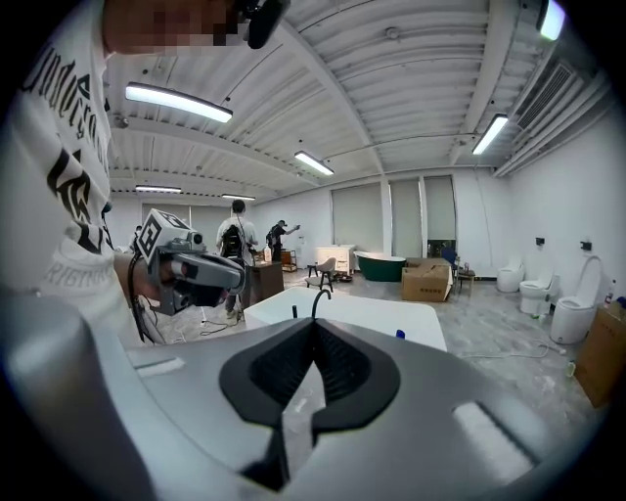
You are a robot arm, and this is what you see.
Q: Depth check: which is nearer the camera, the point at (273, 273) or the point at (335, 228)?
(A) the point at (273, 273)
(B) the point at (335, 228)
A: A
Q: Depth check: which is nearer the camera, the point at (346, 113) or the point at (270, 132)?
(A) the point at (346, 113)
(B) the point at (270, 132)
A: A
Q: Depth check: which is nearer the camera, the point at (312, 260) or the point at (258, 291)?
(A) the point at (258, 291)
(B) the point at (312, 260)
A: A
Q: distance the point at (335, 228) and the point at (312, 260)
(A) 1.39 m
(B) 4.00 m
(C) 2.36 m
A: A
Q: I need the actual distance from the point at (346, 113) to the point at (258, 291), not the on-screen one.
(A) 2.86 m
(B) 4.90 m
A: A
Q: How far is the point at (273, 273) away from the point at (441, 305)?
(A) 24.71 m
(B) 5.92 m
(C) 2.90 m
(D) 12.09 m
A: C
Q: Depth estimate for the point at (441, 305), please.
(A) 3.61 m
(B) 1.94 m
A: B
